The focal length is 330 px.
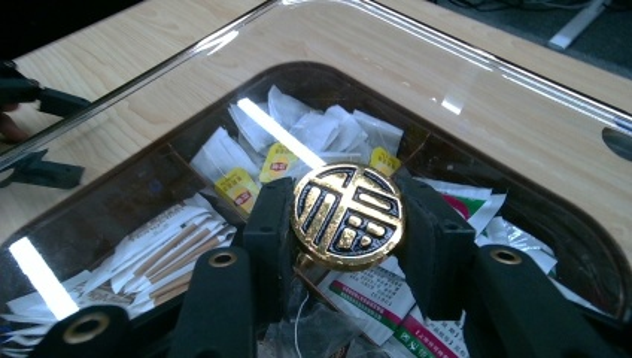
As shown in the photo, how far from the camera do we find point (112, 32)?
39.9 centimetres

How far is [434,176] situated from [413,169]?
0.016m

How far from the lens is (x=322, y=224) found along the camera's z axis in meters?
0.091

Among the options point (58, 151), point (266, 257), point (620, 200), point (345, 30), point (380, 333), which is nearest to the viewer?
point (266, 257)

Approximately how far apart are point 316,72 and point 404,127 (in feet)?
0.266

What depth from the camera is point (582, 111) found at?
0.984 feet

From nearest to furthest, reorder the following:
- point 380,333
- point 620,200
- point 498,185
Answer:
point 380,333 → point 498,185 → point 620,200

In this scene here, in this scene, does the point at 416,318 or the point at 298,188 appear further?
the point at 416,318

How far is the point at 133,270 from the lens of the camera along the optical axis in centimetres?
18.7

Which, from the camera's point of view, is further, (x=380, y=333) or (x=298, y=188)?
(x=380, y=333)

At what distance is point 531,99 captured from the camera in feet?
1.018

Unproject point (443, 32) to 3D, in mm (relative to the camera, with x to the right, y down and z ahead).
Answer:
(149, -171, 376)

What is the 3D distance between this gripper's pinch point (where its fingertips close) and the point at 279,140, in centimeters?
12.9

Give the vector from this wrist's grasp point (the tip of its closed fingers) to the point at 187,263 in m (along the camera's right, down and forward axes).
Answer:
(-0.083, 0.042, 0.075)

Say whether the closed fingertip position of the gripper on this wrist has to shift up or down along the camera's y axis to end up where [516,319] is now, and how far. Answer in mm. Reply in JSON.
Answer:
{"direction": "down", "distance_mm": 16}

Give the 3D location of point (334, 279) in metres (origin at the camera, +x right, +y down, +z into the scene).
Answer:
(0.012, 0.062, 0.201)

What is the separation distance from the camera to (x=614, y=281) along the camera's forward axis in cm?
15.5

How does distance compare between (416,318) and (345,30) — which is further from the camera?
(345,30)

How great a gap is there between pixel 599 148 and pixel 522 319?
31.0cm

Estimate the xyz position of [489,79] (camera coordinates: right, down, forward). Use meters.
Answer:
(0.177, -0.101, 0.327)

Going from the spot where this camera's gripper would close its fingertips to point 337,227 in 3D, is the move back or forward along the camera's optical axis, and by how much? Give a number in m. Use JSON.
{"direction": "back", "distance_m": 0.023}

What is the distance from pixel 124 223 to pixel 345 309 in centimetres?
16.2

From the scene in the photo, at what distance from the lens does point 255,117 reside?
0.238 metres

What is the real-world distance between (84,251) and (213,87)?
193mm

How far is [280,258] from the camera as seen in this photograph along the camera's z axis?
0.074 metres

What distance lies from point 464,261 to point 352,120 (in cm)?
16.6

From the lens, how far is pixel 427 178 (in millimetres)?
233
